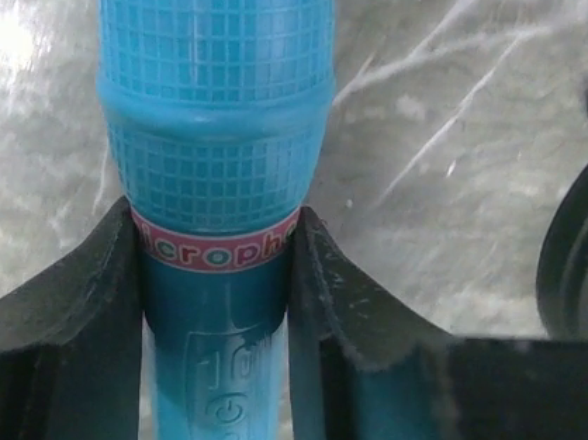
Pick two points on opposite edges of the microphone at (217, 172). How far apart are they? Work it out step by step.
Real size ≈ 3.7 cm
Edges: (120, 172), (312, 172)
Size in the image = 312 − 120 = 192 px
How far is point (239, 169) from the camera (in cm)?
10.8
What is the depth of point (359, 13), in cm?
14.4
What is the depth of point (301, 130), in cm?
11.0
